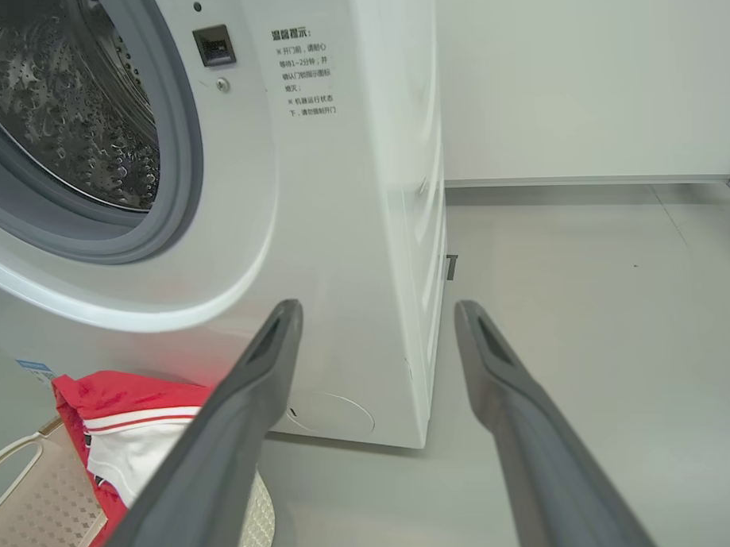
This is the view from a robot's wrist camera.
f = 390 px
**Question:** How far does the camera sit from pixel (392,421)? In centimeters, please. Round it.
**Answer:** Around 38 centimeters.

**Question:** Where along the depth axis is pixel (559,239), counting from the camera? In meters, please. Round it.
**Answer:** The camera is 0.82 meters from pixel (559,239).

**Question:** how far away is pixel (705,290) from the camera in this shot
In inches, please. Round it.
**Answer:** That's 24 inches.

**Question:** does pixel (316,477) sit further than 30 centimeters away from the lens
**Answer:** Yep.

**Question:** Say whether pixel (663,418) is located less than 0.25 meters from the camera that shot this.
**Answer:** Nope.

